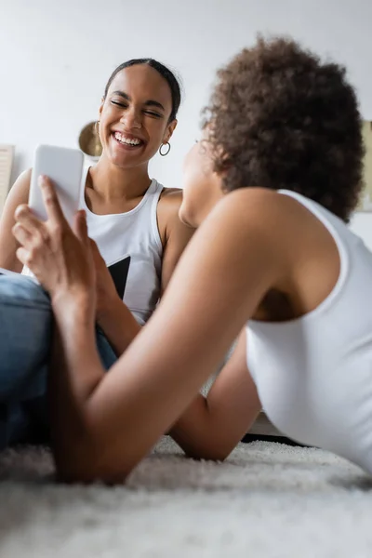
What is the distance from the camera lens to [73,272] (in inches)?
26.5

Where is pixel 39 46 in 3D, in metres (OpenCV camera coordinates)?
(-0.77, -1.23, 3.12)

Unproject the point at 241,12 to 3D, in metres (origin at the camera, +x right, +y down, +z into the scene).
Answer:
(0.28, -1.37, 3.03)

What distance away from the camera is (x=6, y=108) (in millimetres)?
3105

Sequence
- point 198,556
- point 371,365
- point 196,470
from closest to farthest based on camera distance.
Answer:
point 198,556 < point 371,365 < point 196,470

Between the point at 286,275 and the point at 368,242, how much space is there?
2444 millimetres

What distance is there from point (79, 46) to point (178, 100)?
1771mm

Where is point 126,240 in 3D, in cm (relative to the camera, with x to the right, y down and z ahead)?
(-13, -9, 133)

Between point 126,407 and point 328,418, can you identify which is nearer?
point 126,407

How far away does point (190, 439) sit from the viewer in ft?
2.93

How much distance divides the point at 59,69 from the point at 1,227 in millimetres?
1972

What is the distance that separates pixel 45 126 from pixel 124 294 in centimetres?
211

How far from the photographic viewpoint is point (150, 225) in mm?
1355

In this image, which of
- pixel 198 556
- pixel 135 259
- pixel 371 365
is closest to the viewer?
pixel 198 556

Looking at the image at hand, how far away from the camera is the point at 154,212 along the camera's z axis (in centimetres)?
138

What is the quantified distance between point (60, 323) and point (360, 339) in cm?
32

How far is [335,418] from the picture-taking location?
0.64 metres

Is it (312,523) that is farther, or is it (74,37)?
(74,37)

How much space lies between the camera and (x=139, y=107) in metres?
1.47

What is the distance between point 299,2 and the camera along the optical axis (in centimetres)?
300

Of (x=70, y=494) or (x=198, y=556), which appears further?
(x=70, y=494)

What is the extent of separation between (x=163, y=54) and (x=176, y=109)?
5.32ft

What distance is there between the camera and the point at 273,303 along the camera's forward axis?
643 millimetres
